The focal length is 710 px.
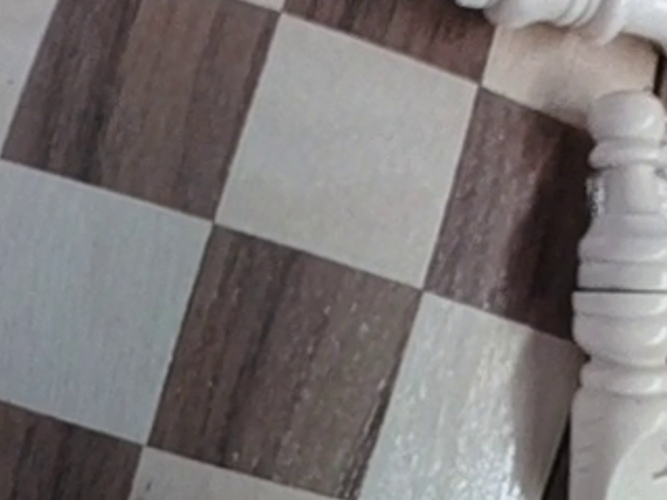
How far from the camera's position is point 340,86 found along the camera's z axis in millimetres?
95

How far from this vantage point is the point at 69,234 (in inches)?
3.43

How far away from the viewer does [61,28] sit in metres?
0.088

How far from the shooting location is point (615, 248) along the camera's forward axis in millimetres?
88

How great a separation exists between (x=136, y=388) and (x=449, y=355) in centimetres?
4.2

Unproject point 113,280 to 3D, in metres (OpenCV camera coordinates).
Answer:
(-0.028, 0.004, 0.088)

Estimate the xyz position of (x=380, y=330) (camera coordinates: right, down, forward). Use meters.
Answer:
(0.006, 0.011, 0.095)

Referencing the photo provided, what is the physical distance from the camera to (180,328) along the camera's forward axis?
3.52 inches

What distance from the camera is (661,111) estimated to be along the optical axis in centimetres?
9.1

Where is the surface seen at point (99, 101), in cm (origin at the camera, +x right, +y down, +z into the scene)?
(-3.0, -2.0, 8.9)

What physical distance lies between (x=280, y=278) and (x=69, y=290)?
27 mm

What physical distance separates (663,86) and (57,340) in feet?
0.325

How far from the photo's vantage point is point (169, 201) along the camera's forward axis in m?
0.090

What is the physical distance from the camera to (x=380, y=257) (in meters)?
0.095

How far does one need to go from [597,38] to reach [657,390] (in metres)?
0.049

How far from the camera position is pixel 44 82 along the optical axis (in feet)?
0.286

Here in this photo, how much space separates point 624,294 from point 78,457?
74mm
